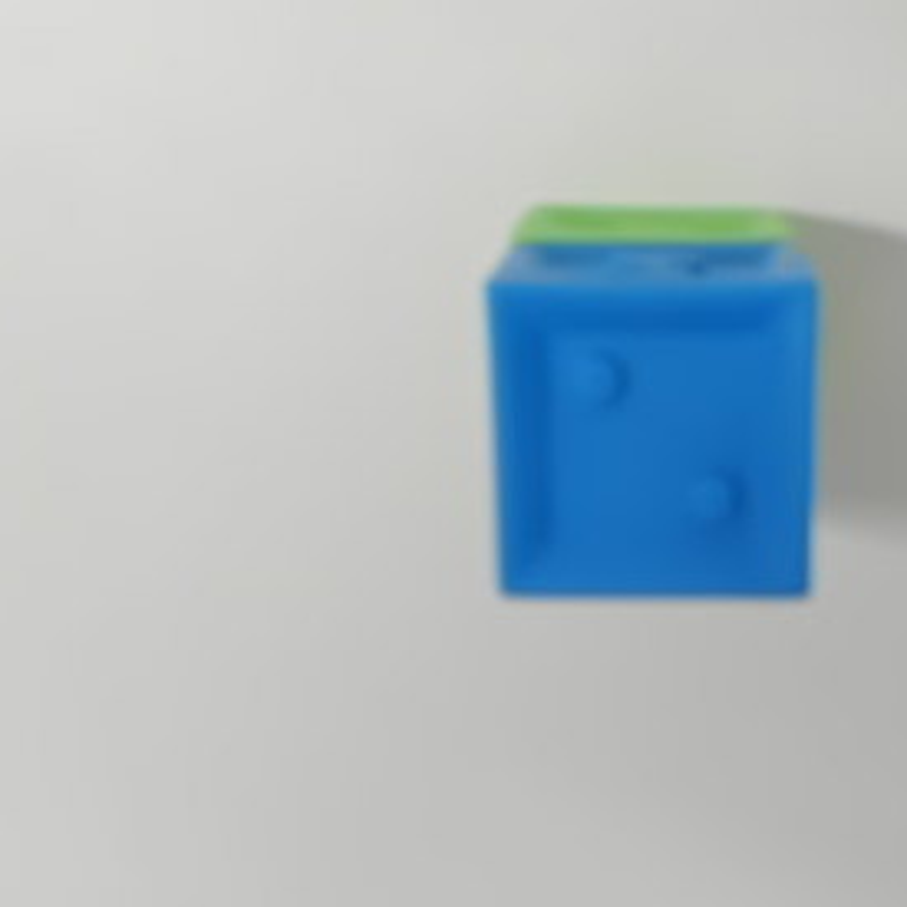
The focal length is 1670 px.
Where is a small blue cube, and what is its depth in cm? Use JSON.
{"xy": [648, 328], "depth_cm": 26.7}
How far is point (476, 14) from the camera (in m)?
0.35
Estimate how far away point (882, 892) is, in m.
0.40
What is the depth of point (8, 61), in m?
0.35
